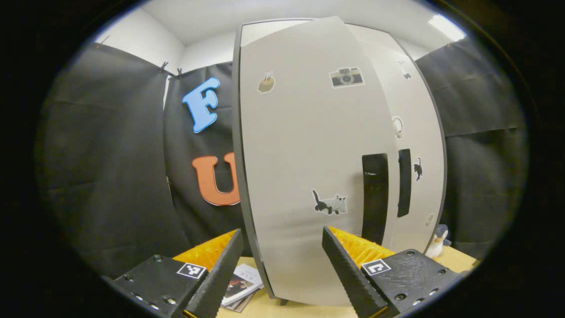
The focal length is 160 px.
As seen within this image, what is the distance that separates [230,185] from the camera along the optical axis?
2.848ft

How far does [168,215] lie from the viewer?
696 mm

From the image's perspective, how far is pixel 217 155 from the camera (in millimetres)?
869

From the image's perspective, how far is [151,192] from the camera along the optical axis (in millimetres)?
618

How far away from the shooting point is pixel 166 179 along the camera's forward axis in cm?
75.0

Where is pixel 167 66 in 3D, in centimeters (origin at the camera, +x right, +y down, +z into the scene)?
(-79.3, -72.6, 69.3)

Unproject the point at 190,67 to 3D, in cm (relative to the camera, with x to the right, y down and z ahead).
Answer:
(-70.0, -79.1, 87.7)

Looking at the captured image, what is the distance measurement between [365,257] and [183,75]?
131.7 centimetres

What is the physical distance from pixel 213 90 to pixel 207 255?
39.80 inches

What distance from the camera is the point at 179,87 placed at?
82.8 centimetres

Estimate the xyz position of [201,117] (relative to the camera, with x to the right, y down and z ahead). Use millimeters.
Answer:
(-492, -287, 847)

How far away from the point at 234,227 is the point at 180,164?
0.547 metres

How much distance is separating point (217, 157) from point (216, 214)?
38.8 centimetres

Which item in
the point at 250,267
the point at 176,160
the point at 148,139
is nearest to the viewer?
the point at 250,267

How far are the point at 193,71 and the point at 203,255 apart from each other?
4.015 ft

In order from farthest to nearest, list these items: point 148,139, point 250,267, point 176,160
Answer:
point 176,160 → point 148,139 → point 250,267

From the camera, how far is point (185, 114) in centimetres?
84.3

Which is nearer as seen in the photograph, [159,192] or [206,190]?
[159,192]

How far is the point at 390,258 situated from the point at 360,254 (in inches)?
0.97

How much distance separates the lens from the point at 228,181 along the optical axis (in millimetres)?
869

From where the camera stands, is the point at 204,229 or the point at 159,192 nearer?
the point at 159,192

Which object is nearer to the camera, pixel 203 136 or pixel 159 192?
pixel 159 192

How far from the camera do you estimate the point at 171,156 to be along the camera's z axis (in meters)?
0.815
